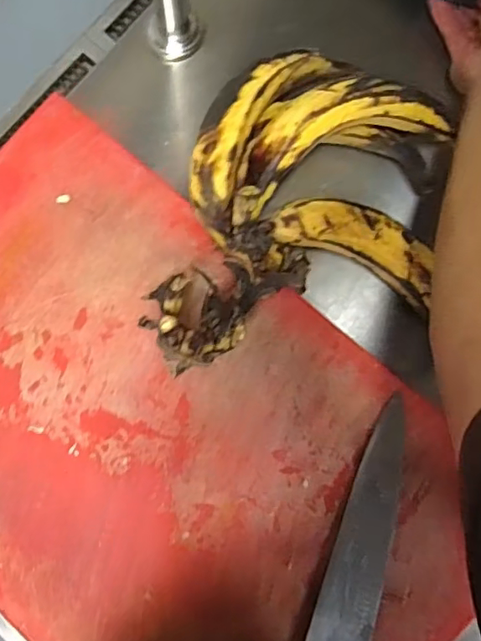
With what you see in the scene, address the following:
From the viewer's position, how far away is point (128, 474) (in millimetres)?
457

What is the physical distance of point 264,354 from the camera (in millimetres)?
478

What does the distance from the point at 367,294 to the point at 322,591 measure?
260 millimetres

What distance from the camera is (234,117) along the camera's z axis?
0.442 meters

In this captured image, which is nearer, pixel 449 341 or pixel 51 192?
pixel 449 341

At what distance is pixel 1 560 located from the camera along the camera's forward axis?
44.1cm

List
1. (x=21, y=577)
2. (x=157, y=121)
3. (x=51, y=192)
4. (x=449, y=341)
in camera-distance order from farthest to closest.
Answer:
(x=157, y=121) → (x=51, y=192) → (x=21, y=577) → (x=449, y=341)

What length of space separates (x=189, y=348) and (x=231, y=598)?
0.220m

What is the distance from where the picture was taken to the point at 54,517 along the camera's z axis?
1.474ft

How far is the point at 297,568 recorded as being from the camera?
453mm

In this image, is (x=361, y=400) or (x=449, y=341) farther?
(x=361, y=400)

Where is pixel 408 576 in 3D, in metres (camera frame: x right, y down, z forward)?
(0.134, 0.210, 0.457)

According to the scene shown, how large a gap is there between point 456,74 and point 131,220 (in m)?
0.307

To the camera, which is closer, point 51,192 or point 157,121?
point 51,192

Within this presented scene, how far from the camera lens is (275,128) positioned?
449 mm

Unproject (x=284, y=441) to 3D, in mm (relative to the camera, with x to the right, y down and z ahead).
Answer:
(35, 105, 468)

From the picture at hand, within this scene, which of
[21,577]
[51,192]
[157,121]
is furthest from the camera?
[157,121]

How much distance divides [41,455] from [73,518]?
0.062 m

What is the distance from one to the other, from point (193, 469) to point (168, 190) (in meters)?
0.251

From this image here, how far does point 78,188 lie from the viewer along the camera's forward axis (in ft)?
1.604

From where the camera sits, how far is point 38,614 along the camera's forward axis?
1.439ft

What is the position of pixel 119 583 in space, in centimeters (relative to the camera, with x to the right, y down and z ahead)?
(-10.5, 22.6, 44.4)

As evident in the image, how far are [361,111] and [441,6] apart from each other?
168 mm
